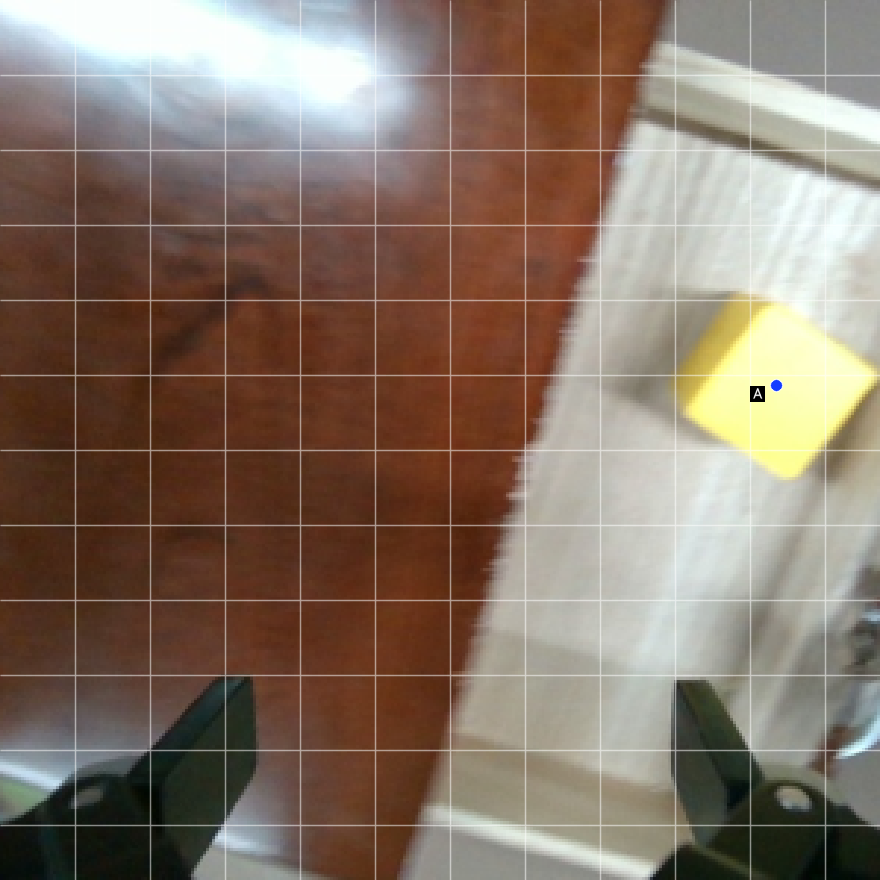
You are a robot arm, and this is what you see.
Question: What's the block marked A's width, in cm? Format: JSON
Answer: {"result_cm": 6.4}

